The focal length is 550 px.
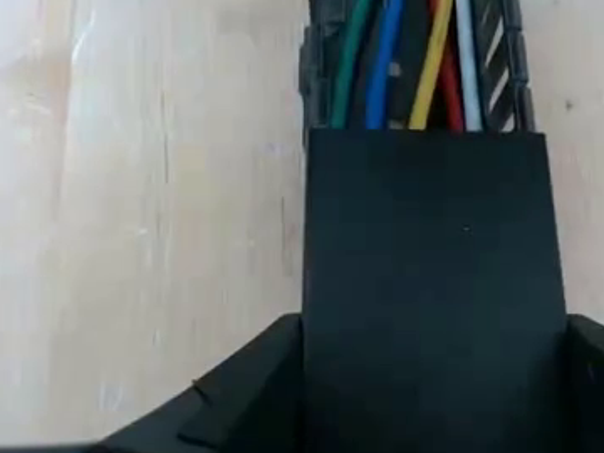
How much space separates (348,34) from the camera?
13.5cm

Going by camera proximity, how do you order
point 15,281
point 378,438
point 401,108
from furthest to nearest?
point 15,281
point 401,108
point 378,438

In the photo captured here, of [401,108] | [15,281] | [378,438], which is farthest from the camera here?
[15,281]

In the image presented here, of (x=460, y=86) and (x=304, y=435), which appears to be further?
(x=460, y=86)

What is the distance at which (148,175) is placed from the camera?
16.2 centimetres

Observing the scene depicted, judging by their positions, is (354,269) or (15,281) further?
(15,281)

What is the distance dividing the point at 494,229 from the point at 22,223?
0.124m

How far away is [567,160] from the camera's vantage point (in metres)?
0.156

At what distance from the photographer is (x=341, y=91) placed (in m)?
0.127

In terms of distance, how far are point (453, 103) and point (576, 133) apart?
0.194 feet

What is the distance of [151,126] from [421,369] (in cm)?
11.3

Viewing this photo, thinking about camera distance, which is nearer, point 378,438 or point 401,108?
point 378,438

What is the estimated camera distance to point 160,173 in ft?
0.531

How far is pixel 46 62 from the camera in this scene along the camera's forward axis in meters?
0.178

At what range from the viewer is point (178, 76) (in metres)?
0.173

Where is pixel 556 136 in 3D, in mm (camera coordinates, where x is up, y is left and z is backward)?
(28, -78, -159)

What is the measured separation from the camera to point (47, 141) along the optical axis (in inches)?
6.60

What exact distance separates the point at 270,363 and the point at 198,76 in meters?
0.115

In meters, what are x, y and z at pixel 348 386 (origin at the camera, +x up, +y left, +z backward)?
(-0.027, -0.008, -0.090)

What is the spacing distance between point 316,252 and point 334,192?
0.013 meters

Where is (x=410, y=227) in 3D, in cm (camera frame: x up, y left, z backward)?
(0.0, -2.1, -10.3)

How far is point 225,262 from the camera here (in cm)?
15.1

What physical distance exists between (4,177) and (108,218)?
3.2 cm
